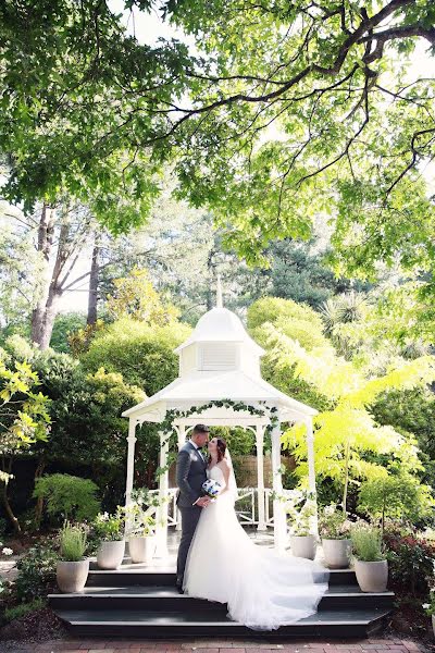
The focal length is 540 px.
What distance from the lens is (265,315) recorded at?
1964cm

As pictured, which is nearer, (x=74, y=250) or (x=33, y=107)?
(x=33, y=107)

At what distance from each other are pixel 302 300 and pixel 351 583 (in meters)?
19.2

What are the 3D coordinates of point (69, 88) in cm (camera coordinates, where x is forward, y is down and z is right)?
(537, -236, -147)

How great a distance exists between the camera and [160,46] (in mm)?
5156

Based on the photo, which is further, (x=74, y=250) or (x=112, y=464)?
(x=74, y=250)

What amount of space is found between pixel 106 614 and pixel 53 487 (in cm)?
414

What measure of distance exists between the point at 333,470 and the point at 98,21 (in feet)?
28.6

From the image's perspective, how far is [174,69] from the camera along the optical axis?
16.8 feet

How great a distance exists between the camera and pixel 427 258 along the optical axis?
332 inches

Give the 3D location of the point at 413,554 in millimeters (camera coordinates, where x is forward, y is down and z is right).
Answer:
(7230, 3045, 2623)

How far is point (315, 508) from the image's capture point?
326 inches

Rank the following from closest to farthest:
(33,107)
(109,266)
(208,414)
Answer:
(33,107) → (208,414) → (109,266)

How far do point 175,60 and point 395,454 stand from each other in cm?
776

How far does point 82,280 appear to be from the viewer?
21125 mm

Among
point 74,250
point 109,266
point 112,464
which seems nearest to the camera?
point 112,464

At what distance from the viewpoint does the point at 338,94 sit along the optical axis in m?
7.97

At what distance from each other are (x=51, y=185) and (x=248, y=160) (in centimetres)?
299

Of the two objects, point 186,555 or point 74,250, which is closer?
point 186,555

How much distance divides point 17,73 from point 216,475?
5277 mm

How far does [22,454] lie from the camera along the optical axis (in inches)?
496

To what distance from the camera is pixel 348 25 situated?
669 cm

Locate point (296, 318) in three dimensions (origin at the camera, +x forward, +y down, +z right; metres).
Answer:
(19.08, -0.29, 2.78)
